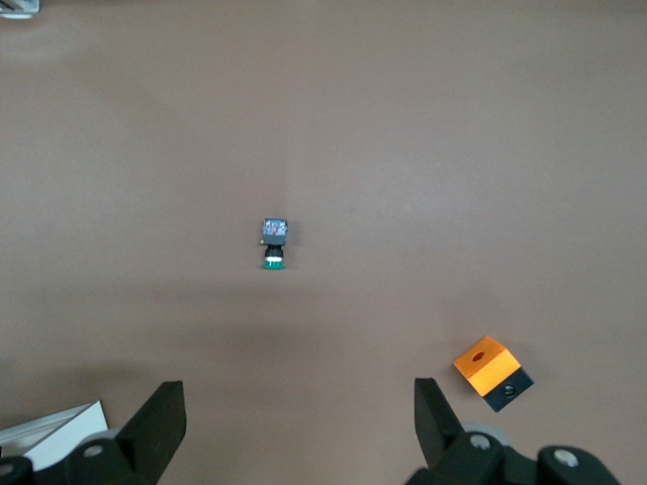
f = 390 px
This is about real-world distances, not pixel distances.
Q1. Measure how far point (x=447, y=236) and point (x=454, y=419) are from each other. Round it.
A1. About 0.53 metres.

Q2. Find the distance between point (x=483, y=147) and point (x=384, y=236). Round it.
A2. About 0.21 metres.

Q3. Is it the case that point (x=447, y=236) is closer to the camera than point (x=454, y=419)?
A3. No.

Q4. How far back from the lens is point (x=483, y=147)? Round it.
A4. About 0.61 metres.

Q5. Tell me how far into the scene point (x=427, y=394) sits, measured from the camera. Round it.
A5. About 0.14 metres.

